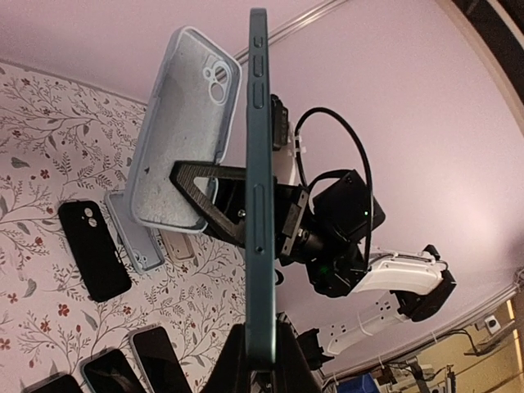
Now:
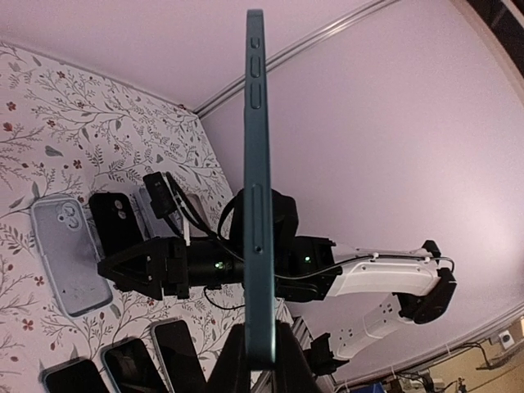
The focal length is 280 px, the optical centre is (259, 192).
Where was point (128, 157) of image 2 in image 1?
[97, 163]
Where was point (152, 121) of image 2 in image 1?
[121, 123]
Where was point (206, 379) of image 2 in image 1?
[192, 384]
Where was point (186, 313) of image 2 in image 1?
[164, 318]
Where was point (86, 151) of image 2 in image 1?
[53, 159]
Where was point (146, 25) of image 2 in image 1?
[110, 26]
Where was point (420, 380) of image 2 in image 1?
[408, 369]
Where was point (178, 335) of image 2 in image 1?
[157, 342]
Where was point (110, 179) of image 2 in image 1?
[79, 187]
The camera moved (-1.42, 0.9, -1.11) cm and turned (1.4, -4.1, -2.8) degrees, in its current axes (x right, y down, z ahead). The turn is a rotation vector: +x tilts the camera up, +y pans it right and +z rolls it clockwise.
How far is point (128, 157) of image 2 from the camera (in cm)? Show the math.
In image 1: (97, 163)
Lens distortion: too large to triangulate
Estimated depth ≈ 48.4 cm
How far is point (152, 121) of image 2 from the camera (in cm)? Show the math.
In image 1: (121, 123)
Lens distortion: too large to triangulate
Estimated depth ≈ 61.2 cm
